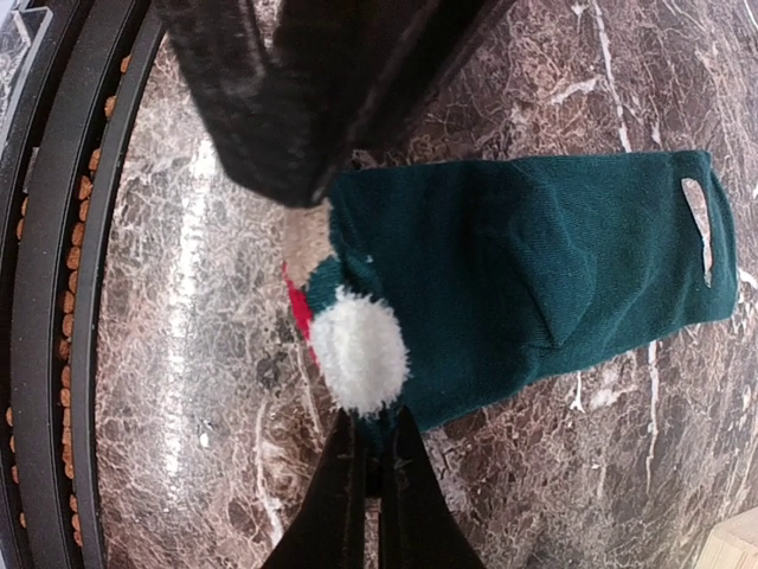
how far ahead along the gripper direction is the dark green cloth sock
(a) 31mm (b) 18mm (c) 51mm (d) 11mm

c

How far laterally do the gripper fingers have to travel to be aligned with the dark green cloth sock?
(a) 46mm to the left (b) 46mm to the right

b

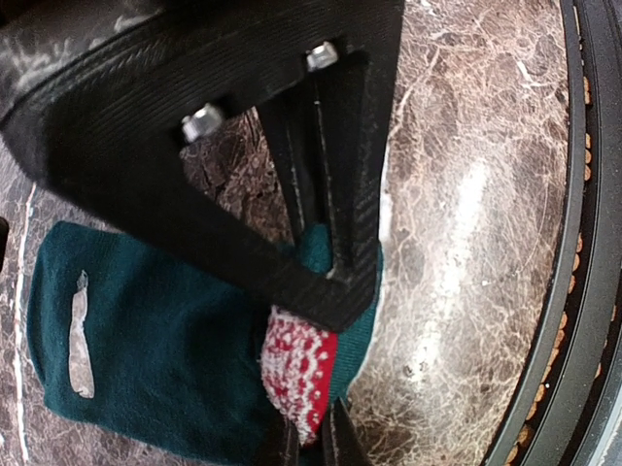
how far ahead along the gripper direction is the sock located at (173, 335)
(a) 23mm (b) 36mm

a

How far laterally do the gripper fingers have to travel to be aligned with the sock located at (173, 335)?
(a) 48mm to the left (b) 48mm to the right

a

